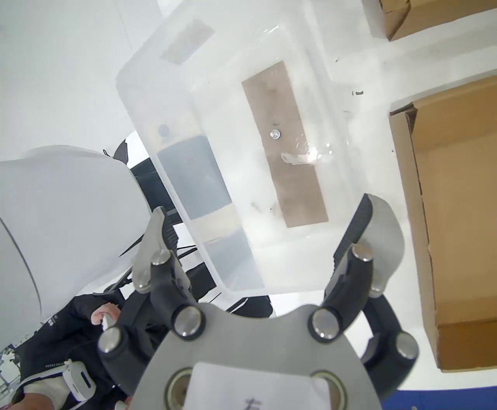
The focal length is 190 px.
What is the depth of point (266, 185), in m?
0.28
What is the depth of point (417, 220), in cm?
19.2
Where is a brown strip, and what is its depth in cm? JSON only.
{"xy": [289, 186], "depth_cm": 26.5}
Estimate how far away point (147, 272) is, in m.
0.08
